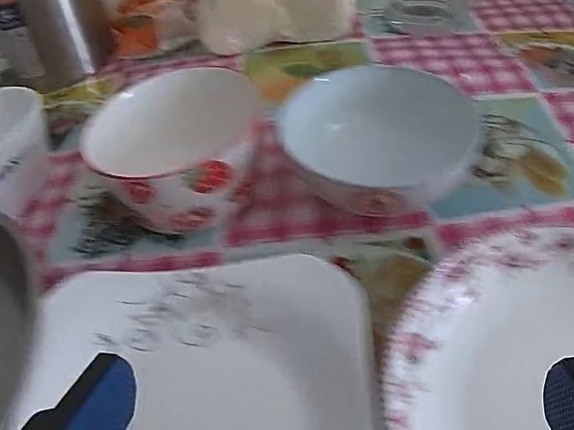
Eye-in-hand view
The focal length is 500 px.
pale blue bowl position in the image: (x=379, y=137)
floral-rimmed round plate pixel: (x=502, y=391)
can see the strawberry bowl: yep
